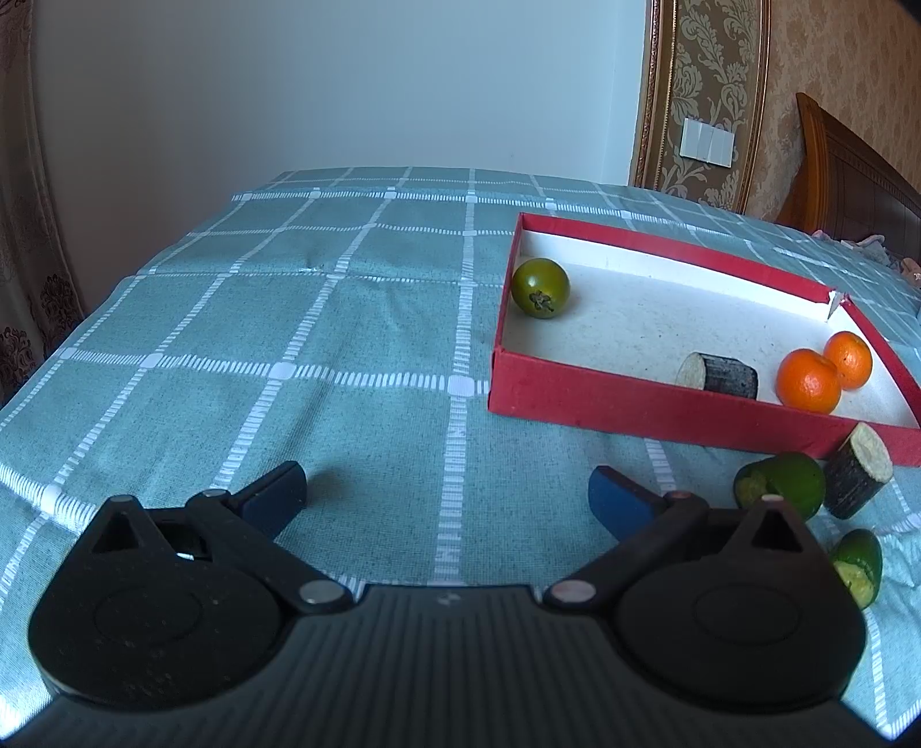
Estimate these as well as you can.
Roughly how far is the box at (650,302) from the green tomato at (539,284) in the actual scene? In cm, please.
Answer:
10.1 centimeters
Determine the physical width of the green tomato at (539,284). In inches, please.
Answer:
1.3 inches
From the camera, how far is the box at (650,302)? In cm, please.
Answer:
27.4 centimeters
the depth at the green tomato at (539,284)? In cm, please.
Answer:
23.1 centimeters
